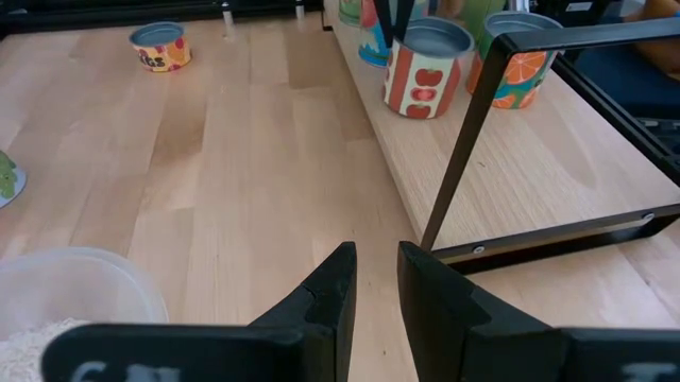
Q: How far is the orange-labelled can from me, looking through this camera?
a: 12.8 centimetres b: 22.9 centimetres c: 40.8 centimetres d: 7.2 centimetres
A: c
Q: Should the TCP slide left or right to align with the orange-labelled can?
a: left b: right
A: a
Q: in my own camera frame should I move up or down so I'm pointing straight at the orange-labelled can
a: down b: up
A: b
